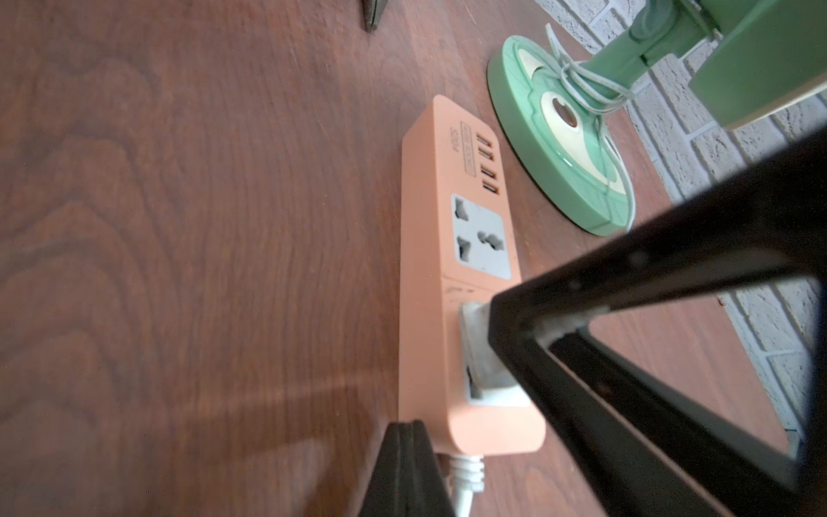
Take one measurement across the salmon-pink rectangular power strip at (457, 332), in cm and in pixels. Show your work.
Actual size ≈ 14.0 cm
Edge pixels: (421, 114), (478, 454)
Apparent size = √((478 − 421)² + (454 − 114)²) = 345 px
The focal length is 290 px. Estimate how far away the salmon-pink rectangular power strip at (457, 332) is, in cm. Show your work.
Distance from the camera = focal length × actual size / apparent size = 290 × 14.0 / 345 = 11.8 cm
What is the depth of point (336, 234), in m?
0.121
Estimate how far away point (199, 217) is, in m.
0.095
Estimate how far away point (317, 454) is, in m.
0.092
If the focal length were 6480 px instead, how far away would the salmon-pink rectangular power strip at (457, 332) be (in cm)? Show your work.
Distance from the camera = focal length × actual size / apparent size = 6480 × 14.0 / 345 = 263.0 cm
